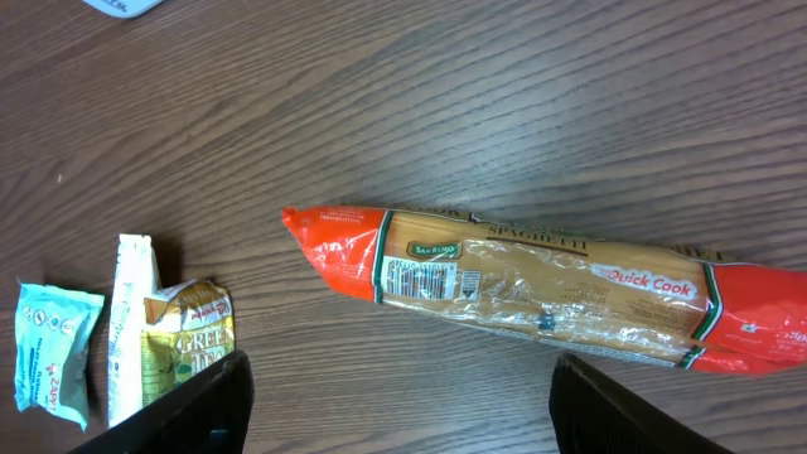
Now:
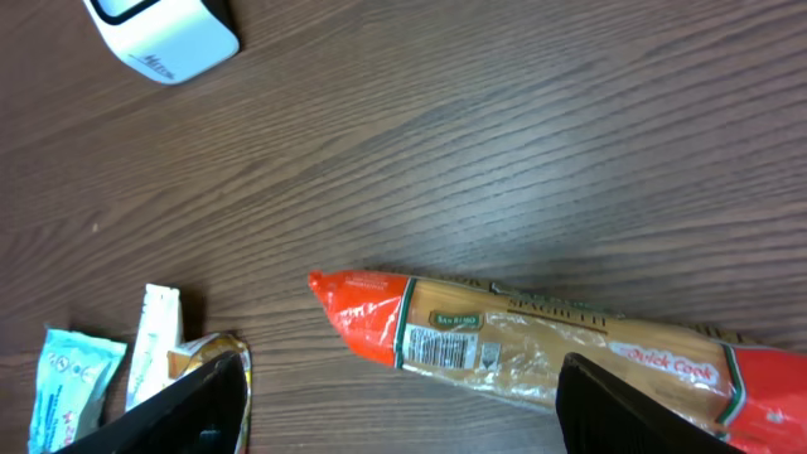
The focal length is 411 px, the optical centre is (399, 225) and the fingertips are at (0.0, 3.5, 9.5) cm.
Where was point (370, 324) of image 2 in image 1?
[347, 258]
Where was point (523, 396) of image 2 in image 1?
[504, 324]
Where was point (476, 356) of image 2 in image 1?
[455, 285]
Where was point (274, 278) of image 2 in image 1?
[250, 221]
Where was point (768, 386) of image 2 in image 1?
[745, 299]
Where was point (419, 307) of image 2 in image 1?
[396, 238]
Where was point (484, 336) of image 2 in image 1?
[464, 264]
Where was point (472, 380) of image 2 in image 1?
[452, 310]
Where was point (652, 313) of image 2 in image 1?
[633, 237]
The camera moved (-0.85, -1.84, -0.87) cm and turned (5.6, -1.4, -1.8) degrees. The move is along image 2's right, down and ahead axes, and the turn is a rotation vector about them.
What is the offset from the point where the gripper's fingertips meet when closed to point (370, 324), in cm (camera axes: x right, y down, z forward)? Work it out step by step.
Match in image 1: (347, 258)
Lens distortion: small
Without the rotation = (347, 258) rotated by (-5.6, 1.4, 1.8) degrees = (355, 297)
Parallax in y = 297 - 324 = -27 px
Pixels from centre = 297 - 225 = 72 px
Depth = (focal length * move down - pixels from centre * move ahead) / parallax = (411 * (-1.84) - 72 * (-0.87)) / (-27) = (-756.24 - (-62.64)) / (-27) = -693.6 / (-27) = 25.7 cm
Right of the camera = (x - centre x) * depth / focal length = (370 - 399) * 25.7 / 411 = -1.8 cm
Down from the camera = (y - centre y) * depth / focal length = (324 - 225) * 25.7 / 411 = 6.2 cm
Offset = (right, down, depth) - fingertips = (-1.8, 6.2, 25.7) - (0.0, 3.5, 9.5) = (-1.8, 2.7, 16.2) cm
Between the fingers? no
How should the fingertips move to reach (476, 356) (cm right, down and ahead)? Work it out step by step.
Match in image 1: (455, 285)
Lens distortion: small
Without the rotation = (455, 285) rotated by (-5.6, 1.4, 1.8) degrees = (464, 329)
Parallax in y = 329 - 356 = -27 px
Pixels from centre = 329 - 225 = 104 px
Depth = (focal length * move down - pixels from centre * move ahead) / parallax = (411 * (-1.84) - 104 * (-0.87)) / (-27) = (-756.24 - (-90.48)) / (-27) = -665.76 / (-27) = 24.7 cm
Right of the camera = (x - centre x) * depth / focal length = (476 - 399) * 24.7 / 411 = 4.6 cm
Down from the camera = (y - centre y) * depth / focal length = (356 - 225) * 24.7 / 411 = 7.9 cm
Offset = (right, down, depth) - fingertips = (4.6, 7.9, 24.7) - (0.0, 3.5, 9.5) = (4.6, 4.4, 15.2) cm
Between the fingers? no
